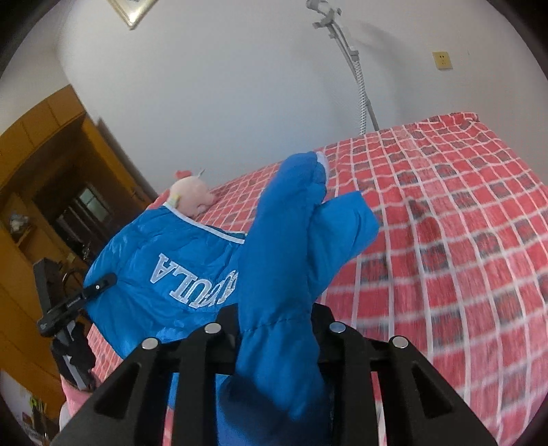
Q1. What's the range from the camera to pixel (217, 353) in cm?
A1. 7.0 centimeters

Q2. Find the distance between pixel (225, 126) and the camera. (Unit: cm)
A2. 110.2 centimeters

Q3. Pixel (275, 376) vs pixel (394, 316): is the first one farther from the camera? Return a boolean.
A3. False

